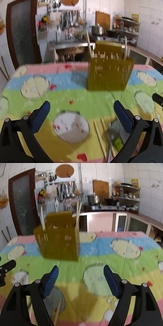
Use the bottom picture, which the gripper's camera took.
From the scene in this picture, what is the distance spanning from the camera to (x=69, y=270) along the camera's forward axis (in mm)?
241

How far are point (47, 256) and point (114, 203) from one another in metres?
1.50

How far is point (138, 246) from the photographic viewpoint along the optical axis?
12.11 inches

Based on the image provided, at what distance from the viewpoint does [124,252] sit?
0.29m

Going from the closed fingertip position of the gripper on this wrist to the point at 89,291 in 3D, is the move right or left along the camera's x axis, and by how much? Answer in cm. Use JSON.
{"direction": "right", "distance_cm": 2.2}

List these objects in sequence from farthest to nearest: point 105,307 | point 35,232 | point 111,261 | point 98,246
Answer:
point 98,246 > point 111,261 > point 35,232 > point 105,307

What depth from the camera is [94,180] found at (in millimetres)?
1245

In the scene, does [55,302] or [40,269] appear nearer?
[55,302]

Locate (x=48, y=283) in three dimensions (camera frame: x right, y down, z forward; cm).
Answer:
(-3.7, 4.4, 7.4)

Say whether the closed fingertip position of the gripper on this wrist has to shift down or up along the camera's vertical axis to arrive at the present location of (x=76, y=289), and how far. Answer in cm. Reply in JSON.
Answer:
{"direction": "down", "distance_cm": 8.3}

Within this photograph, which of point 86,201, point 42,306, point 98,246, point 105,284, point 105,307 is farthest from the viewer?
point 86,201

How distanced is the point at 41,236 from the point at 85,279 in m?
0.20

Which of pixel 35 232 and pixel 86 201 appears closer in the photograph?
pixel 35 232

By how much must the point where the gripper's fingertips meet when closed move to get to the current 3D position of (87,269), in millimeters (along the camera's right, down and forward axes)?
(20, 43, 110)

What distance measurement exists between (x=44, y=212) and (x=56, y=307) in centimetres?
157.7

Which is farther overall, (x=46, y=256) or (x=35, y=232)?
(x=46, y=256)

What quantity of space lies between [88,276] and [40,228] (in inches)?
9.54

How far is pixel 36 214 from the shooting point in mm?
1279

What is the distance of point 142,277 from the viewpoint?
175mm

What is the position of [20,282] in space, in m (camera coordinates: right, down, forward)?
(-0.220, 0.134, 0.187)

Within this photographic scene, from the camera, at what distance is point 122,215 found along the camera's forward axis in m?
1.26

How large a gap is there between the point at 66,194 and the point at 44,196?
41.5cm

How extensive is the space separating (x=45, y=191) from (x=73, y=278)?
4.634 ft

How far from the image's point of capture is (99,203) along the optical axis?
1197mm

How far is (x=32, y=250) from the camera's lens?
0.33 metres

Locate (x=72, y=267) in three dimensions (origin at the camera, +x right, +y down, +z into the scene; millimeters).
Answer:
(-30, 78, 251)

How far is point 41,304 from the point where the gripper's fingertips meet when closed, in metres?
0.09
